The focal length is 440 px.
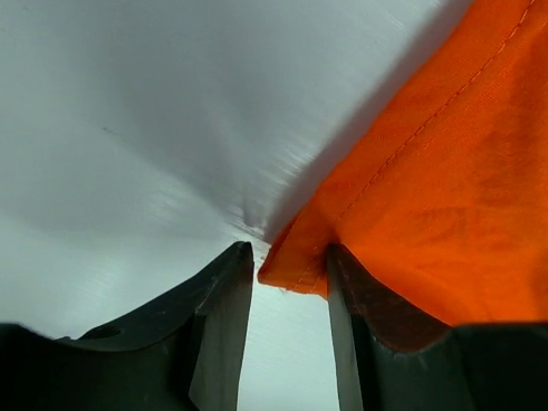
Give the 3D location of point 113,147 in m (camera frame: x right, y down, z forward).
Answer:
(-0.048, -0.017, 0.135)

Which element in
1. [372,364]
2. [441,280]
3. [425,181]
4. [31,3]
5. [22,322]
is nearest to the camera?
[372,364]

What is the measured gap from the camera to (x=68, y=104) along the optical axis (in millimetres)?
125

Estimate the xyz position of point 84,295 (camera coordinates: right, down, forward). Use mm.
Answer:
(-83, 39, 197)

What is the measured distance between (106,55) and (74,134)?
31mm

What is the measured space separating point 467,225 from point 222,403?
9.2cm

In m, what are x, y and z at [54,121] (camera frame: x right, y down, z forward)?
(-0.064, -0.024, 0.130)

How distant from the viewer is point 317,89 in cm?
11.4

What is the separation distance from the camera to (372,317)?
0.081 m

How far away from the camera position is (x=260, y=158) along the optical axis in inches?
5.20

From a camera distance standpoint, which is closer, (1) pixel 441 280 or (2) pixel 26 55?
(2) pixel 26 55

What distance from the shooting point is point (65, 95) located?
12.3 centimetres

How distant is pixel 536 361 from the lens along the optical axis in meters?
0.030

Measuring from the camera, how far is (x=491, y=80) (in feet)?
0.347

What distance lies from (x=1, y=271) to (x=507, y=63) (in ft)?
0.661

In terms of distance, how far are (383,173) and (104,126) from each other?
0.083 metres

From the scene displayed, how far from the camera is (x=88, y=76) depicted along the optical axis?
0.389ft

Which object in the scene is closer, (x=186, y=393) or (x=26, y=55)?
(x=186, y=393)

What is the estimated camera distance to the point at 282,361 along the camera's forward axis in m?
0.225

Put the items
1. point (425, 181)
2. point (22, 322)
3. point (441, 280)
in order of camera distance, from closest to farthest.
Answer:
point (425, 181), point (441, 280), point (22, 322)

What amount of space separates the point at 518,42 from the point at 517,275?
0.090 meters

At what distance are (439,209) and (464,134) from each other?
28 mm
